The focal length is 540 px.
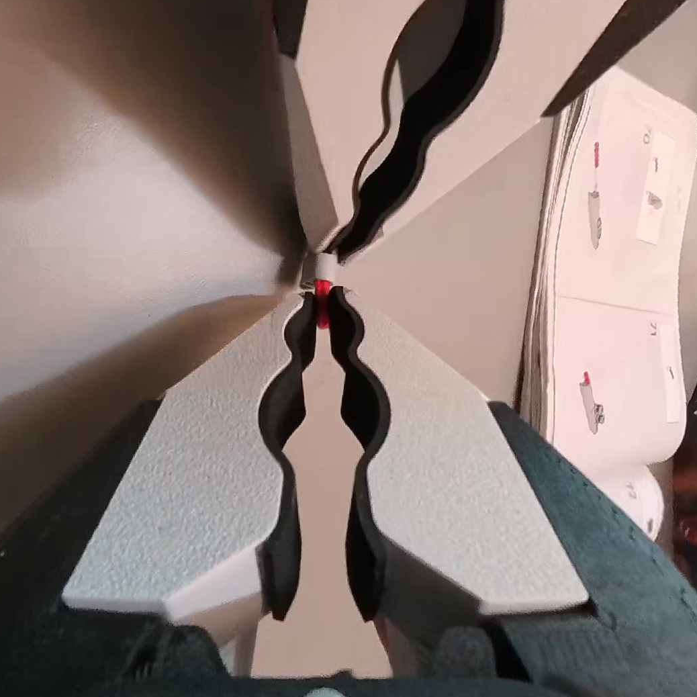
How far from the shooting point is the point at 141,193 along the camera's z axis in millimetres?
135

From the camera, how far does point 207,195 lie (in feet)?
0.478

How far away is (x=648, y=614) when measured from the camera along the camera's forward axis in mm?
65

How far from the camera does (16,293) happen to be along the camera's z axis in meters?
0.121

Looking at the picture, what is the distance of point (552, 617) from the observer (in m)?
0.064

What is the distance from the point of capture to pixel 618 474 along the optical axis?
0.302m

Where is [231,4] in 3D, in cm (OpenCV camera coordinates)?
(-3.2, -9.1, 14.1)

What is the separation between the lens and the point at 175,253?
0.469 feet

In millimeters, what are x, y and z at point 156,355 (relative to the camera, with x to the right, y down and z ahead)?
(-53, 2, 144)

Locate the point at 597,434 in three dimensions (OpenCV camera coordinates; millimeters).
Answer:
(115, 40, 261)

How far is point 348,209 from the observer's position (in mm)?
134

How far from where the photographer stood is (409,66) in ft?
0.477
